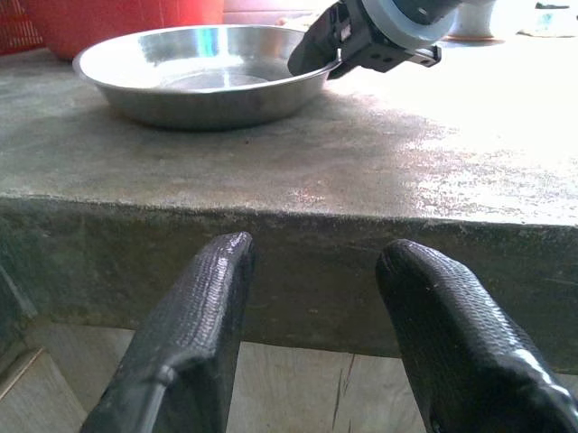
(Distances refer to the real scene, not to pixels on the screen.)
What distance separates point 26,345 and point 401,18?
9.85 inches

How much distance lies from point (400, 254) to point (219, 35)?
26.2 centimetres

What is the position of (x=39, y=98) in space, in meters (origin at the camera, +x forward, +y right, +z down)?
(0.261, -0.180, -0.084)

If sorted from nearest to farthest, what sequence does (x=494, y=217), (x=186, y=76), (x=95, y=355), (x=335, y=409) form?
(x=494, y=217) < (x=95, y=355) < (x=335, y=409) < (x=186, y=76)

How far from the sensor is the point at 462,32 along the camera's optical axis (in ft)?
1.588

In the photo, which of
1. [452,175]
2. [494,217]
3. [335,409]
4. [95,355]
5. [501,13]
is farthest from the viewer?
[501,13]

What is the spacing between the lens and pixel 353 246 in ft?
0.426

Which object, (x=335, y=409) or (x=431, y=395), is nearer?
(x=431, y=395)

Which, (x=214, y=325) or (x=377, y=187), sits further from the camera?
(x=377, y=187)

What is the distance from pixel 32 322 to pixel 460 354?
0.198 m

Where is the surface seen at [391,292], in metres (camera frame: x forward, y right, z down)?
(0.091, 0.025, 0.019)

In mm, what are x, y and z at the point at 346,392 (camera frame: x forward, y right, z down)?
(218, 33, 106)

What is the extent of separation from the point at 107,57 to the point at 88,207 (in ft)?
0.526

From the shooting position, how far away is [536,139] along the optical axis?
17.4 cm

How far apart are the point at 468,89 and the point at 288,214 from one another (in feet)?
0.647

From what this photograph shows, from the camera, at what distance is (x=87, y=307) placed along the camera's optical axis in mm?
168

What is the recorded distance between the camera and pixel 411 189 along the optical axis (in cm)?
13.3

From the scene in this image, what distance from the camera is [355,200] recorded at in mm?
128

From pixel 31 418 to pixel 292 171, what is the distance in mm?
193

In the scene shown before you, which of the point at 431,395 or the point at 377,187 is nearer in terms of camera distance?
the point at 431,395

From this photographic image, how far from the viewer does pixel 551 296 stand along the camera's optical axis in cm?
13.0

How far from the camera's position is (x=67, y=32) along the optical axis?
0.379 m

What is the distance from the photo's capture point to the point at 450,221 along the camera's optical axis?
0.119 metres
